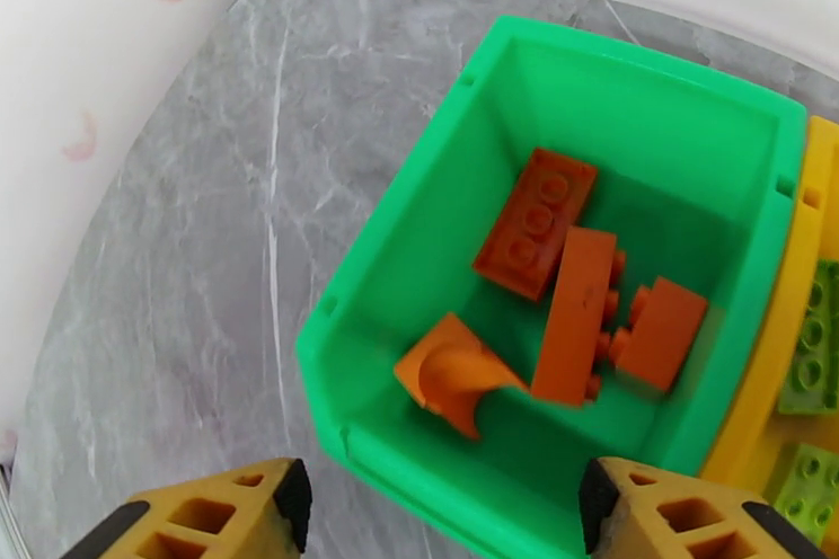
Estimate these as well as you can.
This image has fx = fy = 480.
Robot, how far are your fingertips from the yellow bin near (767, 354)? Answer: 83 millimeters.
